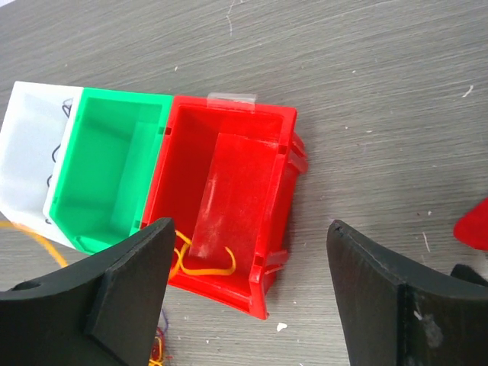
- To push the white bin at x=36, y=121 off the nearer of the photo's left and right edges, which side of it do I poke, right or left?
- Right
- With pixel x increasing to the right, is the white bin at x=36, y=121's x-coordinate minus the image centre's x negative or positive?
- Negative
